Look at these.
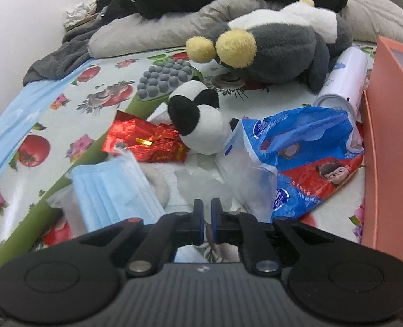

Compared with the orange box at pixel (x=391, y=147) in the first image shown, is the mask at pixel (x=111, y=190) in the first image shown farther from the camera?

yep

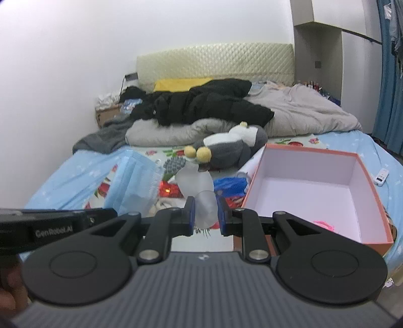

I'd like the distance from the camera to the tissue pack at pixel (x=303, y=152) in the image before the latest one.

Its depth is about 19.0 cm.

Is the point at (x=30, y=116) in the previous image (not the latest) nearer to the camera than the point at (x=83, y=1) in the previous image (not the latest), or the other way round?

The point at (x=30, y=116) in the previous image (not the latest) is closest.

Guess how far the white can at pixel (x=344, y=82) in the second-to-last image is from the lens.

21.5 cm from the camera.

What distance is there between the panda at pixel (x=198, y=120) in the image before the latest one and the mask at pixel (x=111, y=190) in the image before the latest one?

Roughly 11.3 cm in a straight line.

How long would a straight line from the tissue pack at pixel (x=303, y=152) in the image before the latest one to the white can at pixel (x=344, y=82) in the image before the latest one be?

I get 12.5 cm.

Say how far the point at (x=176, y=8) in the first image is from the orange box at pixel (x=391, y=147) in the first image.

I get 59.0 cm.

